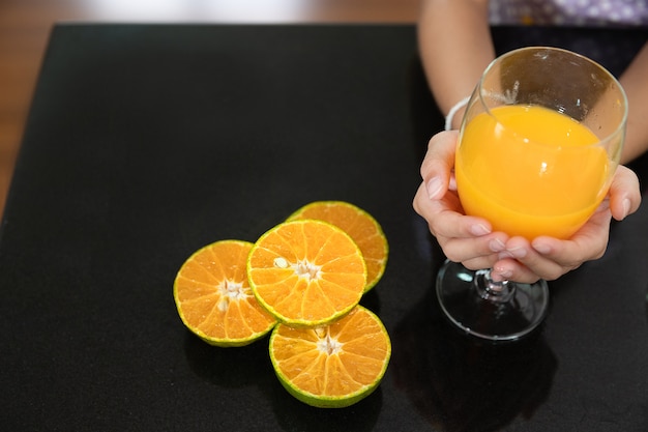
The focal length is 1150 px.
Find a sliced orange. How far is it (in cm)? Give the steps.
Position in the image: (332, 358)
Endpoints: (274, 370), (390, 348)
Span in the image = sqrt((390 - 274)^2 + (370 - 348)^2) = 118 px
Actual span ≈ 6.0 cm
Depth = focal length * actual span / span in the image = 1150 * 6.0 / 118 = 58.5 cm
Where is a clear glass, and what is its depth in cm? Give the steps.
Position in the image: (530, 173)
Endpoints: (478, 337), (567, 51)
Span in the image = sqrt((567 - 478)^2 + (337 - 51)^2) = 300 px
Actual span ≈ 15.0 cm
Depth = focal length * actual span / span in the image = 1150 * 15.0 / 300 = 57.5 cm
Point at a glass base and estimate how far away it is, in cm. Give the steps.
Position in the image: (490, 304)
Endpoints: (437, 289), (543, 317)
Span in the image = sqrt((543 - 437)^2 + (317 - 289)^2) = 110 px
Actual span ≈ 6.1 cm
Depth = focal length * actual span / span in the image = 1150 * 6.1 / 110 = 63.8 cm
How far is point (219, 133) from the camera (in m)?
0.722
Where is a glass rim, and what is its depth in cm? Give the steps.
Position in the image: (569, 53)
Endpoints: (479, 77), (627, 106)
Span in the image = sqrt((627 - 479)^2 + (106 - 77)^2) = 151 px
Actual span ≈ 7.1 cm
Depth = focal length * actual span / span in the image = 1150 * 7.1 / 151 = 54.1 cm
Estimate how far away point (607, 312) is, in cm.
62.9
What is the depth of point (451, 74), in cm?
72.4
